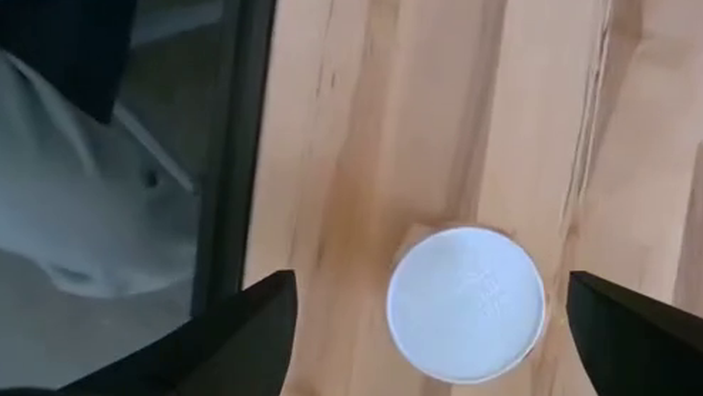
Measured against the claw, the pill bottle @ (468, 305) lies right.
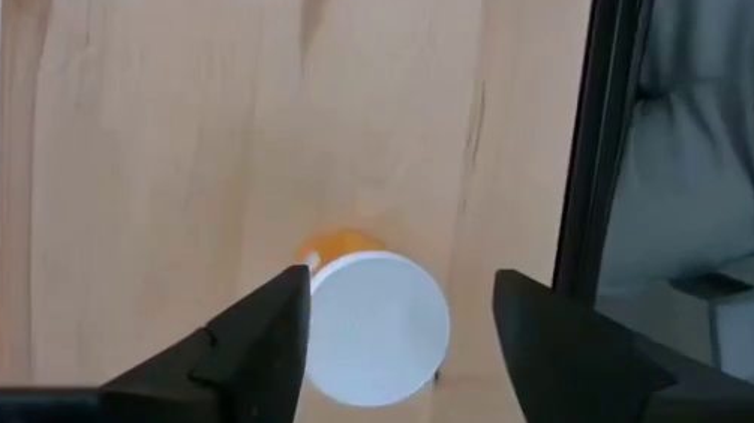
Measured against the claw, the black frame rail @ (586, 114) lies right.
